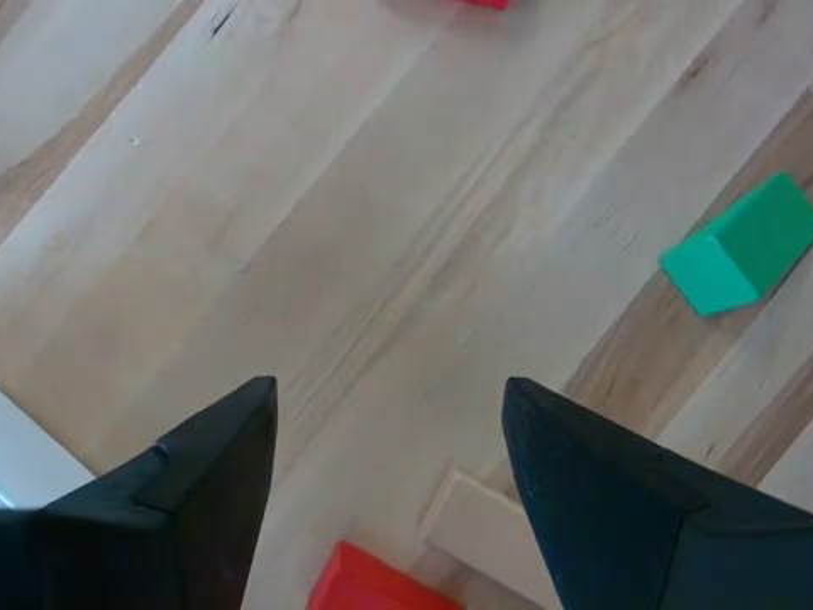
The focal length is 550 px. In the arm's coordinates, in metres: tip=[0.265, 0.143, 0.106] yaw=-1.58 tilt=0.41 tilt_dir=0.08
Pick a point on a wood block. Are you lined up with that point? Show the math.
Wood block: at (475, 524)
Going straight down, the gripper lands at: (385, 373)
Gap right in the picture ≈ 0.037 m
Gap up in the picture ≈ -0.063 m
Picture right, in the arm's axes = (cos(yaw), sin(yaw)) = (cos(-1.58), sin(-1.58)) = (-0.009, -1.000)
Picture up, in the arm's axes = (-sin(yaw), cos(yaw)) = (1.000, -0.009)
Move = gap right × picture right + gap up × picture up = 0.037 × (-0.009, -1.000) + (-0.063) × (1.000, -0.009) = (-0.063, -0.036) m
Target = tip + move = (0.265, 0.143) + (-0.063, -0.036) = (0.202, 0.107) m
Distance to move = √((-0.063)² + (-0.036)²) = 0.073 m
Lined up (within 0.02 m)? 0.073 ≥ 0.02, so no
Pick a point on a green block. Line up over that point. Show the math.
Green block: at (735, 256)
Going straight down, the gripper lands at: (385, 373)
Gap right in the picture ≈ 0.133 m
Gap up in the picture ≈ 0.045 m
Picture right, in the arm's axes = (cos(yaw), sin(yaw)) = (cos(-1.58), sin(-1.58)) = (-0.009, -1.000)
Picture up, in the arm's axes = (-sin(yaw), cos(yaw)) = (1.000, -0.009)
Move = gap right × picture right + gap up × picture up = 0.133 × (-0.009, -1.000) + 0.045 × (1.000, -0.009) = (0.044, -0.133) m
Target = tip + move = (0.265, 0.143) + (0.044, -0.133) = (0.309, 0.010) m
Distance to move = √(0.044² + (-0.133)²) = 0.140 m
Lined up already (within 0.02 m)? 0.140 ≥ 0.02, so no
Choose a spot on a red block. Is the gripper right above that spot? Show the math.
Red block: at (363, 585)
Going straight down, the gripper lands at: (385, 373)
Gap right in the picture ≈ -0.009 m
Gap up in the picture ≈ -0.079 m
Picture right, in the arm's axes = (cos(yaw), sin(yaw)) = (cos(-1.58), sin(-1.58)) = (-0.009, -1.000)
Picture up, in the arm's axes = (-sin(yaw), cos(yaw)) = (1.000, -0.009)
Move = gap right × picture right + gap up × picture up = -0.009 × (-0.009, -1.000) + (-0.079) × (1.000, -0.009) = (-0.079, 0.010) m
Target = tip + move = (0.265, 0.143) + (-0.079, 0.010) = (0.186, 0.153) m
Distance to move = √((-0.079)² + 0.010²) = 0.080 m
Lined up (within 0.02 m)? 0.080 ≥ 0.02, so no
